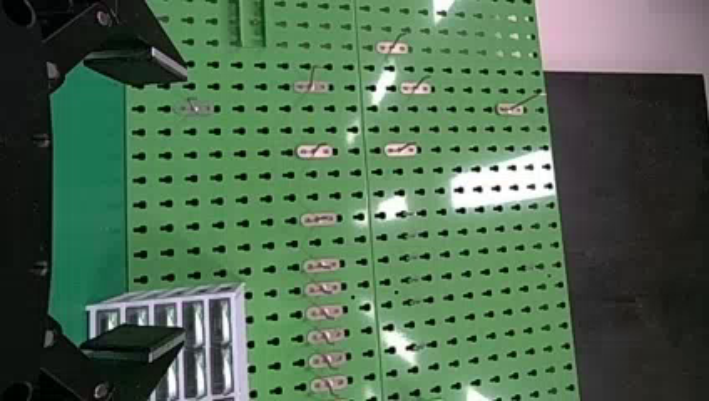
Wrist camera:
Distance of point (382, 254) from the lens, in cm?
~80.9 cm.

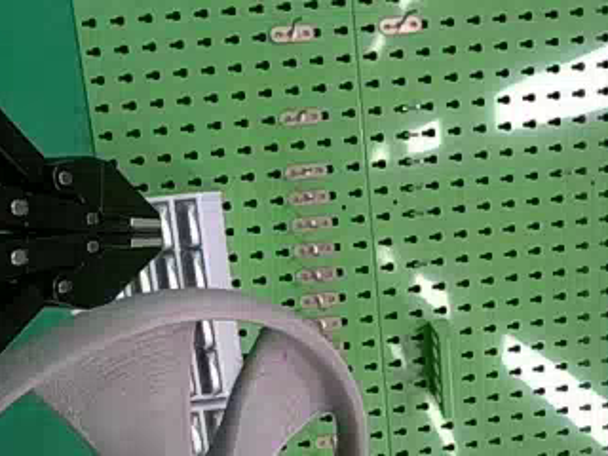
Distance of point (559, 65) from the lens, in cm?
~75.4 cm.

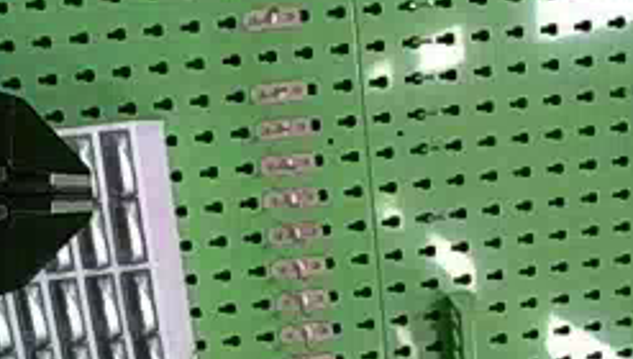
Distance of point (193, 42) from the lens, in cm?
~75.1 cm.

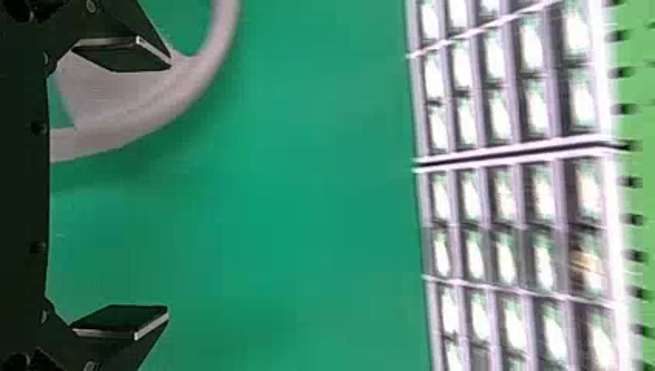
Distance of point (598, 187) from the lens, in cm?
~34.5 cm.

